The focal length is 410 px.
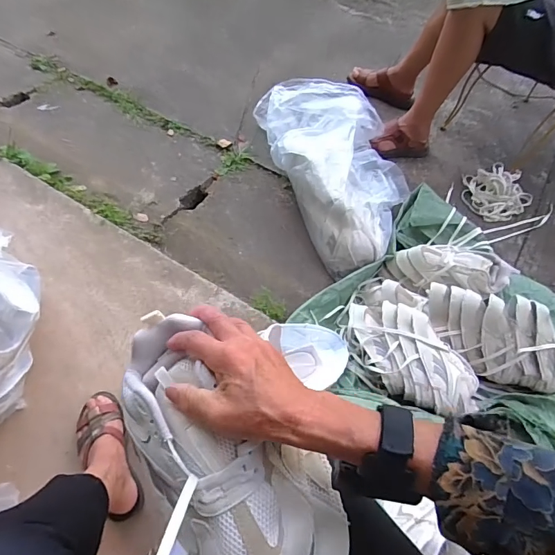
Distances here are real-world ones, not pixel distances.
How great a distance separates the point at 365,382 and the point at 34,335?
0.692 meters

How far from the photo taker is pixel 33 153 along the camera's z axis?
3.939 feet

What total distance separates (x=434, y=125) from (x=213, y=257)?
812mm

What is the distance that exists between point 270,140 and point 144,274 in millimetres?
530

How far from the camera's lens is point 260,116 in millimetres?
1264

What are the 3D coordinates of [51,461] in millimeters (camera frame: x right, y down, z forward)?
(-405, 330, 730)

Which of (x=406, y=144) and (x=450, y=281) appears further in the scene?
(x=406, y=144)

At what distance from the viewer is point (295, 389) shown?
12.32 inches

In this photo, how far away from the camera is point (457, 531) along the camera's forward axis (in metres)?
0.264

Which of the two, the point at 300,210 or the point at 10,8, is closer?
the point at 300,210

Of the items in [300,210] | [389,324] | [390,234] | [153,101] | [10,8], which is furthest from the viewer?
[10,8]

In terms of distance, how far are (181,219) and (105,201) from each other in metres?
0.209

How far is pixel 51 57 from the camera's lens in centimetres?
152.4

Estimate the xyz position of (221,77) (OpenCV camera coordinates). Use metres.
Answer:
(-0.203, -0.722, 1.468)

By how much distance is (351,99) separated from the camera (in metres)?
1.122

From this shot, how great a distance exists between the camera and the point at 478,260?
85.3 centimetres

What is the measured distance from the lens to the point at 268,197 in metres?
1.157

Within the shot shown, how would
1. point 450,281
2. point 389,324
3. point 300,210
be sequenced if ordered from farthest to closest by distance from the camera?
point 300,210 > point 450,281 > point 389,324

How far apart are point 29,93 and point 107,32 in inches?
18.08

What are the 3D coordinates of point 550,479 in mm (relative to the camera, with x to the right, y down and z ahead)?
(168, 124, 251)

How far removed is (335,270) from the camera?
97.0 cm

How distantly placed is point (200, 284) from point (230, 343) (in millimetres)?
637

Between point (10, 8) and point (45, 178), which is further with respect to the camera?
point (10, 8)
